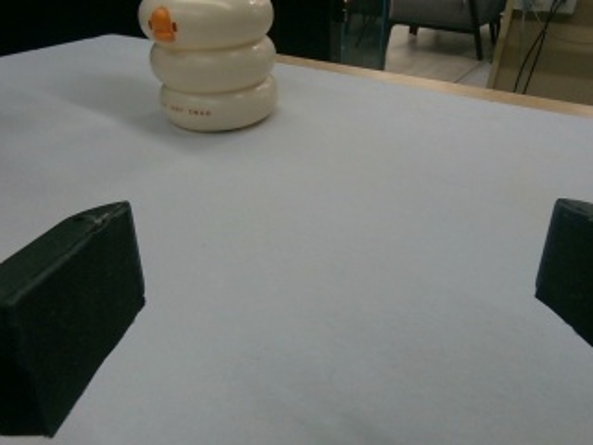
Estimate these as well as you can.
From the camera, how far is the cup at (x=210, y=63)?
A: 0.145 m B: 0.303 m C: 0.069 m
B
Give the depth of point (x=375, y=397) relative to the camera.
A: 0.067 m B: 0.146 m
B
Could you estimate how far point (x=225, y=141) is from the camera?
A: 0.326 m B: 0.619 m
A
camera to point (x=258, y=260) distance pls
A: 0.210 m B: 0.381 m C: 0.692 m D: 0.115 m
A
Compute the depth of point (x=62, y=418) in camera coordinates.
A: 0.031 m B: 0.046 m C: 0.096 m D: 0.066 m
D
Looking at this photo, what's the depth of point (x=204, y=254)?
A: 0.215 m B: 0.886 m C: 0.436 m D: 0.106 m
A
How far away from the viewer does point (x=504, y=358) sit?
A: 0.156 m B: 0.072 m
A
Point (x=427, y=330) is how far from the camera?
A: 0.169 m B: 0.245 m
A
